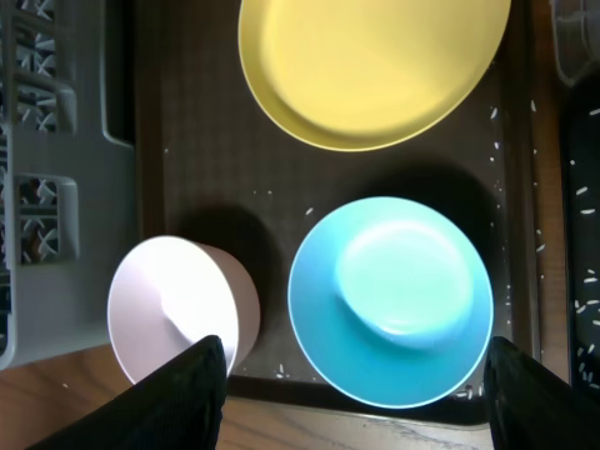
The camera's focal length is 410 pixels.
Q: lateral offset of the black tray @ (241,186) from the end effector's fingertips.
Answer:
Left: 3.4 inches
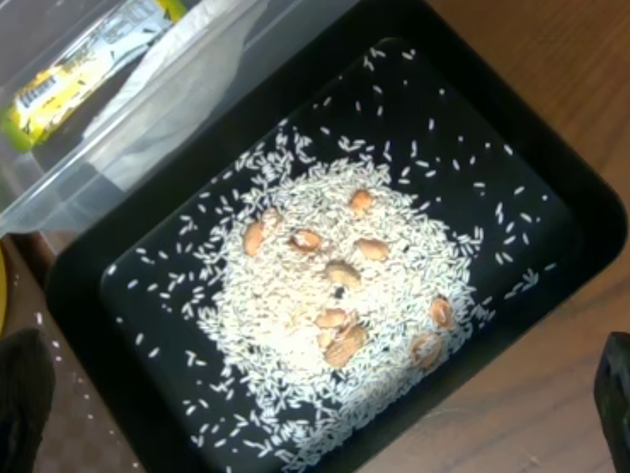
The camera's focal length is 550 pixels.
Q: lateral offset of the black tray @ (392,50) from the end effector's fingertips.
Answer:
Right: 1.8 inches
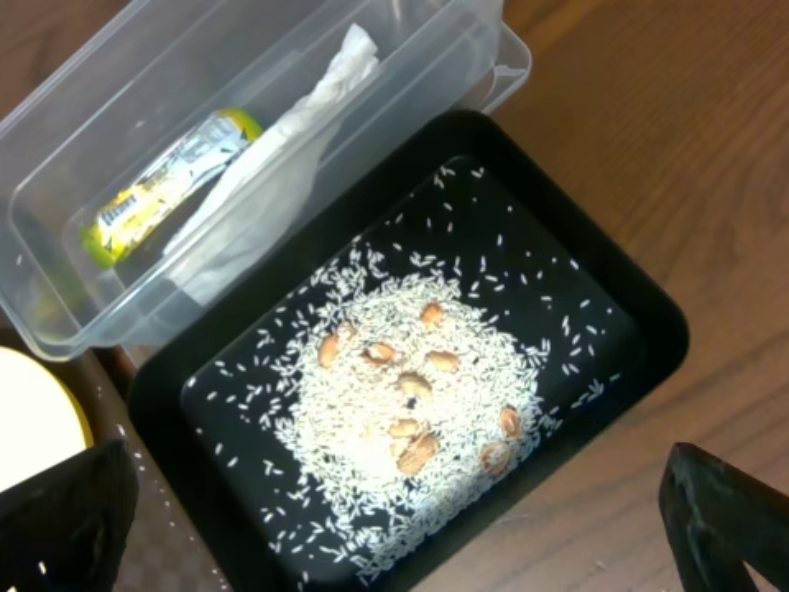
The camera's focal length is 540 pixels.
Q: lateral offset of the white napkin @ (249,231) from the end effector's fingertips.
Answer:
Left: 3.3 inches
